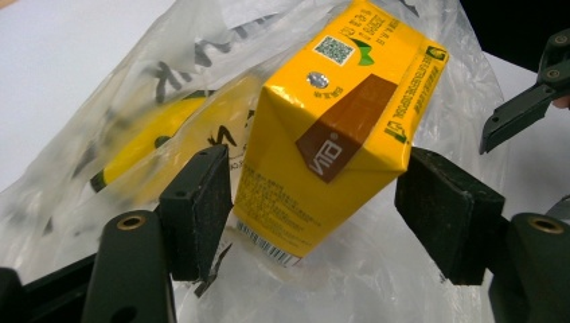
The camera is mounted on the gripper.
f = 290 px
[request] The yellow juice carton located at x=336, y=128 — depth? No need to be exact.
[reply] approx. 7 centimeters
